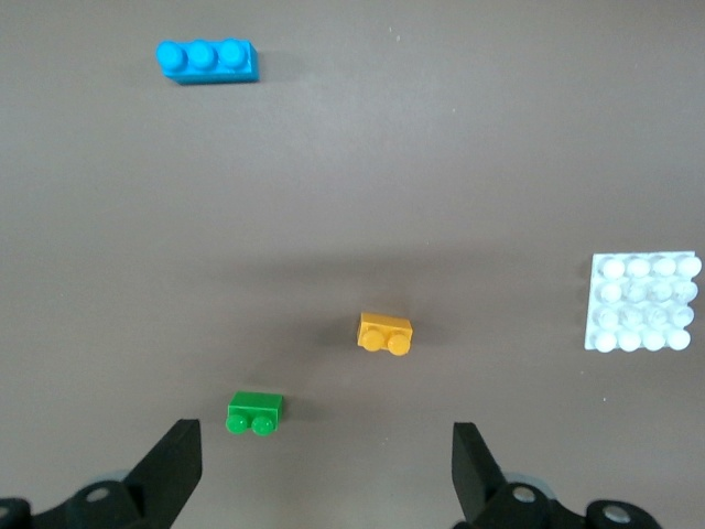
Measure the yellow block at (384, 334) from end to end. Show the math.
Real size ≈ 6.3 cm
Opposite edges: (358, 330), (410, 338)
Apparent size = √((410 − 358)² + (338 − 330)²) = 53 px
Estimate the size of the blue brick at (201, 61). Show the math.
Real size ≈ 9.8 cm
Opposite edges: (159, 63), (257, 59)
Apparent size = √((257 − 159)² + (63 − 59)²) = 98 px
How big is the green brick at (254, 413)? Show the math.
Real size ≈ 6.7 cm
Opposite edges: (228, 411), (281, 416)
Apparent size = √((281 − 228)² + (416 − 411)²) = 53 px
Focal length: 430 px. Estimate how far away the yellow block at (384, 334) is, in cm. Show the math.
Distance = focal length × real size / apparent size = 430 × 6.3 / 53 = 51.1 cm
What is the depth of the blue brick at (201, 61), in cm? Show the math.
Distance = focal length × real size / apparent size = 430 × 9.8 / 98 = 43.0 cm
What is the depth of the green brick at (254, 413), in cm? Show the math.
Distance = focal length × real size / apparent size = 430 × 6.7 / 53 = 54.4 cm
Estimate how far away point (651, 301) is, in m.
0.531
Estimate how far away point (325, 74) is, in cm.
48.1
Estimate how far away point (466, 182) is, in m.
0.509
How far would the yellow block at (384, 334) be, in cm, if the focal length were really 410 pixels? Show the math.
Distance = focal length × real size / apparent size = 410 × 6.3 / 53 = 48.7 cm
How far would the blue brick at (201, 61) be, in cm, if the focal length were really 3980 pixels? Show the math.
Distance = focal length × real size / apparent size = 3980 × 9.8 / 98 = 398.0 cm
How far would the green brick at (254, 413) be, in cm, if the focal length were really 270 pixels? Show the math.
Distance = focal length × real size / apparent size = 270 × 6.7 / 53 = 34.1 cm
